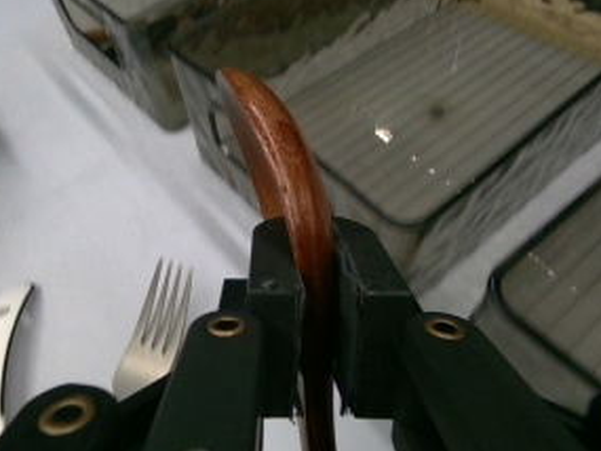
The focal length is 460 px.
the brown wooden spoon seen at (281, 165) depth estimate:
9 cm
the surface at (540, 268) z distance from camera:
22 cm
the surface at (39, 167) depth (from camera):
27 cm
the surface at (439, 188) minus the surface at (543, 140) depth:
7 cm
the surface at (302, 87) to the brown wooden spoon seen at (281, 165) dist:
23 cm
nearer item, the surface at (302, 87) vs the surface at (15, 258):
The surface at (15, 258)
